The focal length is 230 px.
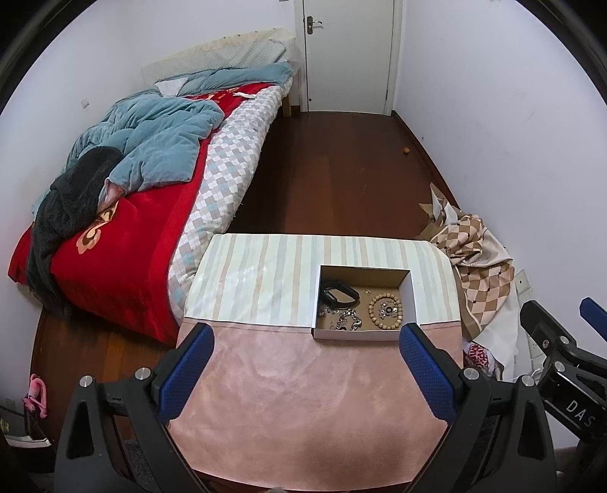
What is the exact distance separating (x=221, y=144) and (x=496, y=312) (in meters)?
1.188

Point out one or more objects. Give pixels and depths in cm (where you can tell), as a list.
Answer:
- white door (349, 53)
- box (355, 334): 36.3 cm
- bed (159, 182): 60.6 cm

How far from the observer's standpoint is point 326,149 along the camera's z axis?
1.572m

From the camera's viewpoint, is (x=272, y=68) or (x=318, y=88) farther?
(x=318, y=88)

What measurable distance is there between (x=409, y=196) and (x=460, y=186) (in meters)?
0.333

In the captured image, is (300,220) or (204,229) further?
(300,220)

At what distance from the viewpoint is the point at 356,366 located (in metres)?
0.378

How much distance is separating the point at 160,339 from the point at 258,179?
109.4cm

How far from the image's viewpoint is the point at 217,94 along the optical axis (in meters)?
1.233

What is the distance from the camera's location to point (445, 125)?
1.098 m

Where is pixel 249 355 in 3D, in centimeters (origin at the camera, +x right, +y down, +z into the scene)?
(-10.3, 18.3, 39.4)

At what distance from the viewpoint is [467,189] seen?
1004 millimetres

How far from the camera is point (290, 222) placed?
116.6 cm

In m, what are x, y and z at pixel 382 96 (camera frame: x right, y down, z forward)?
(0.768, -1.592, 1.830)

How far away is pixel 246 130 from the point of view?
85.8 centimetres

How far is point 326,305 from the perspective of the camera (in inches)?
17.56

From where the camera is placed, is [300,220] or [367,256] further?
[300,220]

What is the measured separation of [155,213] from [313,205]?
0.843m
